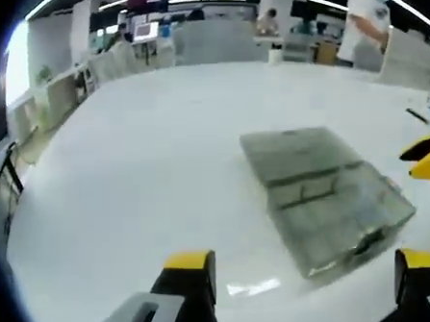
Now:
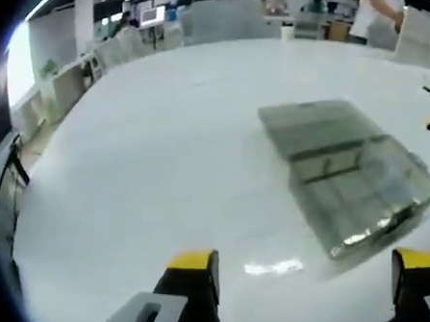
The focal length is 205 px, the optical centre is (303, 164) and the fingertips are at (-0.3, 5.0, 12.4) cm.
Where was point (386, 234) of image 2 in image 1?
[356, 254]
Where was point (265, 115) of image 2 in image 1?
[247, 143]
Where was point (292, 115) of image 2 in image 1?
[273, 143]
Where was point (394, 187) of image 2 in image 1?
[369, 210]
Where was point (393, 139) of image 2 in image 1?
[369, 165]
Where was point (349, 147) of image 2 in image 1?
[325, 174]
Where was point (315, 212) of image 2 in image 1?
[290, 236]
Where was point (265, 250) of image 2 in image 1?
[245, 269]
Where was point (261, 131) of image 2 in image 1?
[242, 158]
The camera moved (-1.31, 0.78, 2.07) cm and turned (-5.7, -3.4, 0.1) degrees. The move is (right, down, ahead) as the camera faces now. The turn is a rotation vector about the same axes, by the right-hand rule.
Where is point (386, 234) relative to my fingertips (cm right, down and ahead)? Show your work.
Match in image 1: (356, 254)
Lens distortion: too large to triangulate
Depth ≈ 21.1 cm
Right of the camera ≈ 9.5 cm
Down from the camera ≈ 8.0 cm
From the fingertips = (right, down, depth) − fingertips = (9.5, 8.0, 21.1) − (-0.3, 5.0, 12.4) = (9.8, 3.0, 8.7) cm
Between the fingers? no
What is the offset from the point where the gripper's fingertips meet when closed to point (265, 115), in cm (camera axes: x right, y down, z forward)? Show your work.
Match in image 1: (247, 143)
Lens distortion: small
Corrected for the turn = (247, 143) rotated by (5.7, 3.4, -0.1) degrees = (259, 123)
Parallax in y = 123 − 115 = 8 px, too small to triangulate
Depth ≈ 29.9 cm
Right of the camera ≈ -5.6 cm
Down from the camera ≈ -7.3 cm
From the fingertips = (right, down, depth) − fingertips = (-5.6, -7.3, 29.9) − (-0.3, 5.0, 12.4) = (-5.3, -12.3, 17.5) cm
Between the fingers? no
